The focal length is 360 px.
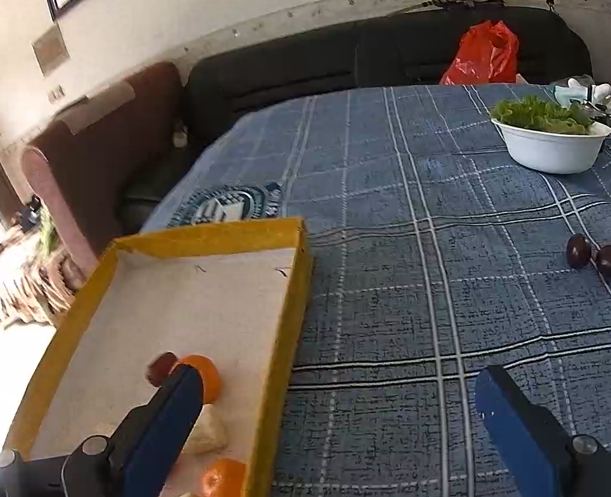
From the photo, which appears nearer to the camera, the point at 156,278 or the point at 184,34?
the point at 156,278

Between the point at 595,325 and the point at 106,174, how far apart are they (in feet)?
5.038

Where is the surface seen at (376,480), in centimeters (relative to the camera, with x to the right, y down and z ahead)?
(3.8, 13.3, 17.5)

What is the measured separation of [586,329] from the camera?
0.200 meters

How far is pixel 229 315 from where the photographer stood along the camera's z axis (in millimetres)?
309

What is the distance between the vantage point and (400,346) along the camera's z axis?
24.4 cm

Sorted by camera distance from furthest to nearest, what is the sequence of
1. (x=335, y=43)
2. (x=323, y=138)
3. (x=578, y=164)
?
(x=335, y=43) → (x=323, y=138) → (x=578, y=164)

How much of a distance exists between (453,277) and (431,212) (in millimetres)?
97

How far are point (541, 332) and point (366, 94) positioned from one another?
0.588 meters

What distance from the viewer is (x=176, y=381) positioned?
0.099 m

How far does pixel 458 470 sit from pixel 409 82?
1.458m

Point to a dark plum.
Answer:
(162, 368)

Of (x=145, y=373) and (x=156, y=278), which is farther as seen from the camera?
(x=156, y=278)

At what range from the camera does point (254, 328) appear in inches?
11.41

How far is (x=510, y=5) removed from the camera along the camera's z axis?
1197mm

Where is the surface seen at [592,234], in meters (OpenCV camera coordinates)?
(0.271, -0.017, 0.267)

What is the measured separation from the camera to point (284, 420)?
0.727 ft

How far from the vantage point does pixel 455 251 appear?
0.990ft

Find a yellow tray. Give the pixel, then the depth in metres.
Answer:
(283, 329), 0.236 metres
